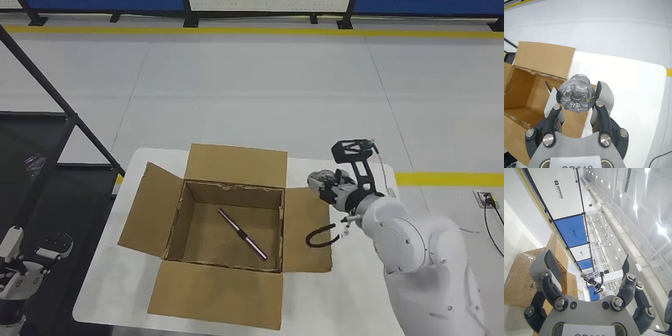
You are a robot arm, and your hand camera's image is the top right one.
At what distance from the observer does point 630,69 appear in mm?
414

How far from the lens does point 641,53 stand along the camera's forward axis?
103.6cm

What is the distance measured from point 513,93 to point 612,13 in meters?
1.664

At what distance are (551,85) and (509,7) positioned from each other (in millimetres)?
2989

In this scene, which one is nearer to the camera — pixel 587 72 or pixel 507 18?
pixel 587 72

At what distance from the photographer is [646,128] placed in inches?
13.94

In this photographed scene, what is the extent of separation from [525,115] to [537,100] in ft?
0.321

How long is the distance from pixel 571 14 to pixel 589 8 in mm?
336

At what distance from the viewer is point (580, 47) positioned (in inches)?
45.36

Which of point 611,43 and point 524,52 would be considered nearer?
point 524,52

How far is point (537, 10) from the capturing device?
4.846ft

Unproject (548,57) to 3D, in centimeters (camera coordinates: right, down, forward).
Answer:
(-15.5, -10.3, 29.3)

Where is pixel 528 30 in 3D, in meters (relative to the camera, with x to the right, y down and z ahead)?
(-1.157, -1.060, 1.354)

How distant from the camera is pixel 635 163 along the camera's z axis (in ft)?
1.086

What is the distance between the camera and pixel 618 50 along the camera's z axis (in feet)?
3.533

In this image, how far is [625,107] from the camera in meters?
0.383

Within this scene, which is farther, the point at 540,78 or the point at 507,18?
the point at 507,18

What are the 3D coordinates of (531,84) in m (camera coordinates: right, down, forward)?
(-0.353, 0.005, 0.448)

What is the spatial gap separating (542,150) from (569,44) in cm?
133.8

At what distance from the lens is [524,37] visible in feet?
4.325

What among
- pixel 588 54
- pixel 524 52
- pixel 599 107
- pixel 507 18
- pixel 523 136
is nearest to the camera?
pixel 599 107

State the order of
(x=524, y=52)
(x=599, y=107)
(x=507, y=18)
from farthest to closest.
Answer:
(x=507, y=18)
(x=524, y=52)
(x=599, y=107)

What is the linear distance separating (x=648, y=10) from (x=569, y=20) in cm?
129.3
